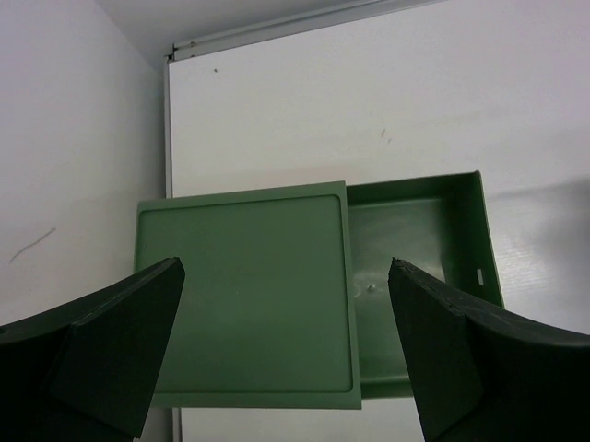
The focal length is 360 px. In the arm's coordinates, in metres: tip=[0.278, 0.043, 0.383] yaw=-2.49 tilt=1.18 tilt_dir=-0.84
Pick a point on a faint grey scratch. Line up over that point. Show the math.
Faint grey scratch: pixel (32, 244)
Spot straight below the gripper: (326, 301)
Offset right in the picture ≈ -0.346 m
Offset up in the picture ≈ 0.077 m
Picture right, in the arm's axes = (cos(yaw), sin(yaw)) = (cos(-2.49), sin(-2.49)) = (-0.795, -0.606)
Picture up, in the arm's axes = (-sin(yaw), cos(yaw)) = (0.606, -0.795)
Move = offset right × picture right + offset up × picture up = -0.346 × (-0.795, -0.606) + 0.077 × (0.606, -0.795) = (0.322, 0.148) m
Goal = tip + move = (0.278, 0.043) + (0.322, 0.148) = (0.600, 0.191) m
Distance to move = √(0.322² + 0.148²) = 0.354 m
Already lined up (within 0.02 m)? 0.354 ≥ 0.02, so no
